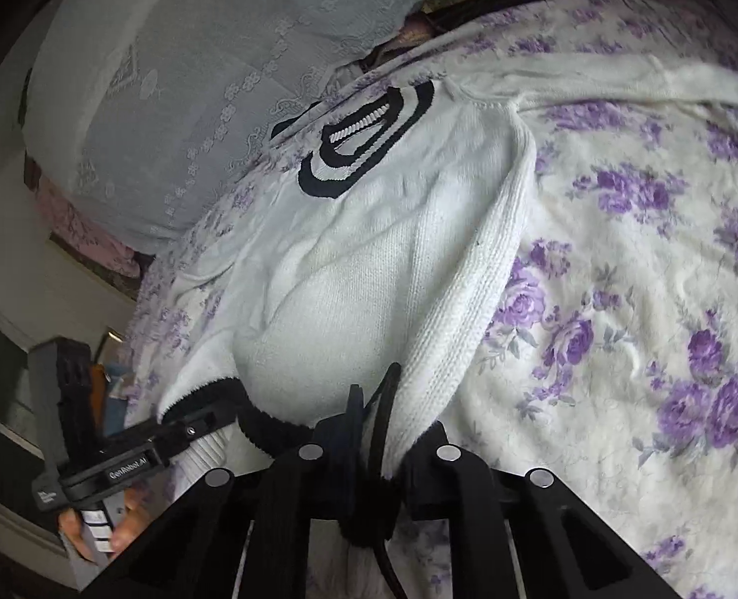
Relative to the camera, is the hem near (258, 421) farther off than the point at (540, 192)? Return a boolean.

True

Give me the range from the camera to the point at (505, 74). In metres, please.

Approximately 0.224 metres.

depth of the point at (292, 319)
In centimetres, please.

I'd estimate 16.1 centimetres.

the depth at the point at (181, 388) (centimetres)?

Its depth is about 19.7 centimetres.

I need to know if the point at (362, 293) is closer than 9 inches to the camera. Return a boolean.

True

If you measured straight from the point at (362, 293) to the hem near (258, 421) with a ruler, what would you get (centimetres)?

Somewhere around 9.0 centimetres.

